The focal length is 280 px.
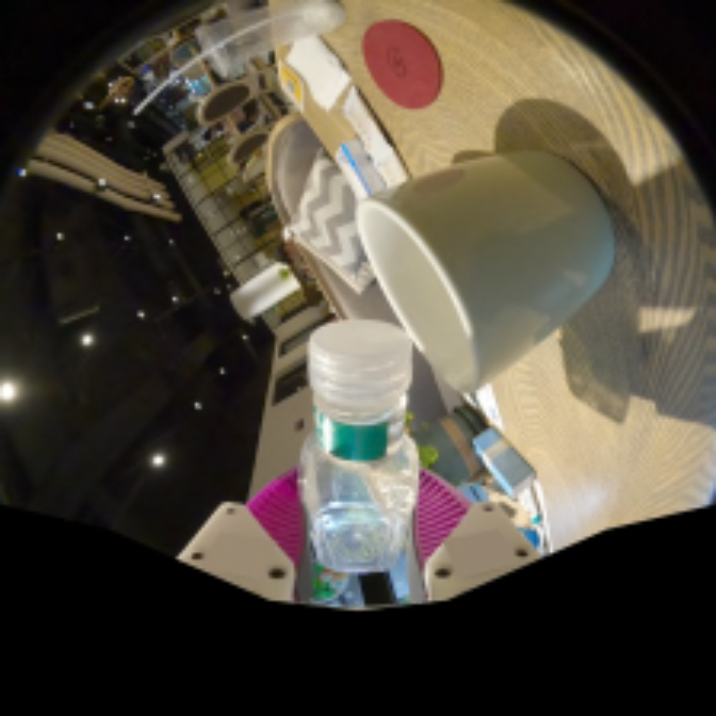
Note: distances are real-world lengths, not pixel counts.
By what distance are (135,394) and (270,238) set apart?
169.20 inches

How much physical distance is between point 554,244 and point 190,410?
12.851 ft

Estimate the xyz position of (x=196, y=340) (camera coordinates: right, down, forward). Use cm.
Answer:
(-265.5, -27.5, 403.8)

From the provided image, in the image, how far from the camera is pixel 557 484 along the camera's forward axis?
241 millimetres

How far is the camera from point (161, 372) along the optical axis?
2.951 m

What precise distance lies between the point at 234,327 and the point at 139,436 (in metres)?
3.197

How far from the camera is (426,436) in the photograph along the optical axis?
1.499 ft

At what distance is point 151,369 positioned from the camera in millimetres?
2788

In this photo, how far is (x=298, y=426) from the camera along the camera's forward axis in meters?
2.888

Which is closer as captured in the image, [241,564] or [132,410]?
[241,564]

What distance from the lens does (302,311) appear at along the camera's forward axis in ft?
20.351

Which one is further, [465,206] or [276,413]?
[276,413]

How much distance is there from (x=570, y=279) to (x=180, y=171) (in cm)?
731.5

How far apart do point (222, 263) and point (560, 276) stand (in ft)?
20.446

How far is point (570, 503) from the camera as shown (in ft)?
0.711

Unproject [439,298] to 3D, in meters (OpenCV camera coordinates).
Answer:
(0.035, -0.025, 0.114)

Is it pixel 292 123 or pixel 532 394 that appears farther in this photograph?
pixel 292 123

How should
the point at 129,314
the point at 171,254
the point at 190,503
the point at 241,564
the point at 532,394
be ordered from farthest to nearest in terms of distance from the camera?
the point at 171,254 > the point at 129,314 > the point at 190,503 > the point at 532,394 > the point at 241,564

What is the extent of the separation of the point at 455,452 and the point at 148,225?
561.8cm

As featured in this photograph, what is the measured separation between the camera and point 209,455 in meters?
3.099

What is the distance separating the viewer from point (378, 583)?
1125mm

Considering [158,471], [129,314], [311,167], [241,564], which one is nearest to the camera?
[241,564]

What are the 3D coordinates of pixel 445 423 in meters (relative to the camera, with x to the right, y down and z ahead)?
(0.155, 0.118, 0.470)
